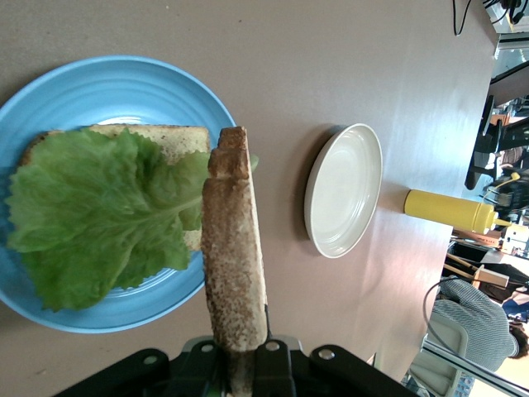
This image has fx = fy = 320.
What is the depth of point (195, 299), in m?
0.329
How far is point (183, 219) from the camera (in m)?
0.237
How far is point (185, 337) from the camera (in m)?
0.331
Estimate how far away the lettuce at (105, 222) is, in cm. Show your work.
Real size ≈ 10.6 cm
Edge pixels: (102, 299), (109, 134)
Size in the image = √((109 - 102)² + (299 - 134)²) = 165 px
Distance = focal length · real size / size in the image = 320 · 10.6 / 165 = 20.6 cm
